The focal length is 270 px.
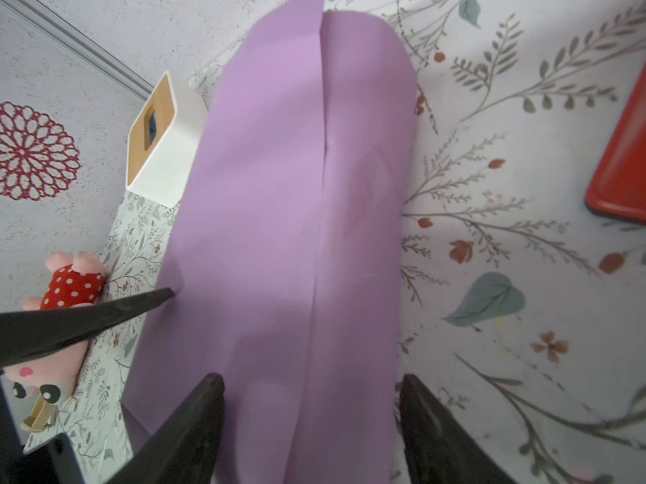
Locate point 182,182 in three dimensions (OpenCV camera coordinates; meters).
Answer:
(-0.191, -0.075, 0.358)

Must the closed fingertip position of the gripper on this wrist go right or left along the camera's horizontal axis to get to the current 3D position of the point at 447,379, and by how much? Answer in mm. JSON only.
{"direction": "right", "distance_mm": 62}

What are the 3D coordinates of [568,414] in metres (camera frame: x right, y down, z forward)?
(0.091, 0.059, 0.105)

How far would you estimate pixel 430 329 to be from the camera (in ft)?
0.46

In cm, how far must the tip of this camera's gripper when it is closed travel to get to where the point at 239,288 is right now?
4.6

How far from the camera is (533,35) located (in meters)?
0.15

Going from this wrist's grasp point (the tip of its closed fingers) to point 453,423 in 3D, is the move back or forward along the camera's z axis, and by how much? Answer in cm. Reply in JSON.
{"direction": "back", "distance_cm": 2.2}

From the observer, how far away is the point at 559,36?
146 mm

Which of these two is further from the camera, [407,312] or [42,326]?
[407,312]

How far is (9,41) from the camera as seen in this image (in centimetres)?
47.2

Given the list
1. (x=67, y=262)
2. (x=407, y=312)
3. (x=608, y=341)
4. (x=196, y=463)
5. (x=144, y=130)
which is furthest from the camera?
(x=67, y=262)

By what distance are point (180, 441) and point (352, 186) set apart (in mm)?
91

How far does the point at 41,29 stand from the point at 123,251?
45.6cm

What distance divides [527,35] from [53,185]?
763mm

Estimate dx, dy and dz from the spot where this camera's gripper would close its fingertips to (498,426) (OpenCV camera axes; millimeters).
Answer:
(75, 21, 20)

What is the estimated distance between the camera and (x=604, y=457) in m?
0.10

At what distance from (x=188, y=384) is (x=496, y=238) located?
6.09 inches

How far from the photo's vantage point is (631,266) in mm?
107

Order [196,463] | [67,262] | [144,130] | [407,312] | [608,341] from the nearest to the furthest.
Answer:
[196,463]
[608,341]
[407,312]
[144,130]
[67,262]

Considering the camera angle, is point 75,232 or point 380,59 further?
point 75,232

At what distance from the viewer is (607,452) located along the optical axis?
3.86 inches

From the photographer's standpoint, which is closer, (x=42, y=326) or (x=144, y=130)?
(x=42, y=326)

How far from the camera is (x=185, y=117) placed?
1.052ft

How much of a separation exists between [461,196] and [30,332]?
0.675ft

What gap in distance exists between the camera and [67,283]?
1.332ft

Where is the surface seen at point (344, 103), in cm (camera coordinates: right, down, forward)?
(0.9, -5.4, 11.3)

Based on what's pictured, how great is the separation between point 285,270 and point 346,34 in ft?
0.35
